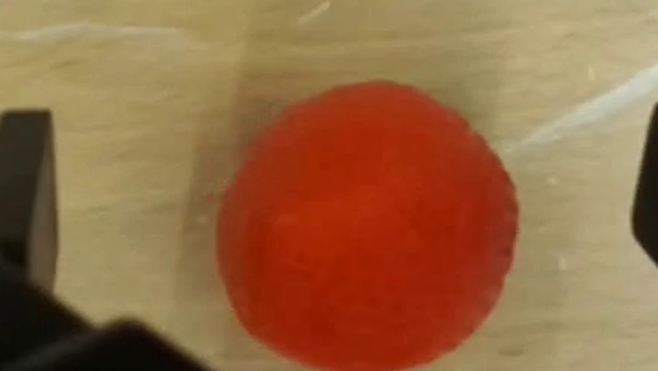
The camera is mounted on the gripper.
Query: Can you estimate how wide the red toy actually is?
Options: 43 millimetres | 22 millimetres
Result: 43 millimetres
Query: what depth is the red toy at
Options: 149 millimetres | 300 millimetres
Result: 149 millimetres
